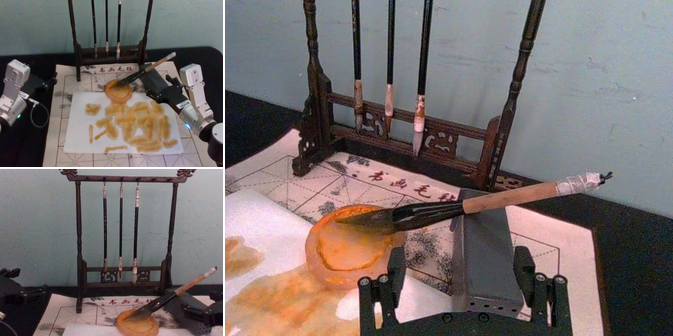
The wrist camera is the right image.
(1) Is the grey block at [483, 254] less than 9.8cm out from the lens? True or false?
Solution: False
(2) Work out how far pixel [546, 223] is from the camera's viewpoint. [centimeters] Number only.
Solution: 35.7
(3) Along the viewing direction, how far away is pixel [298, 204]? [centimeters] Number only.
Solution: 33.6
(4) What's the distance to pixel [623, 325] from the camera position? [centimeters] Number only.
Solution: 25.3
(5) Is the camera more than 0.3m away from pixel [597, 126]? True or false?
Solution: True
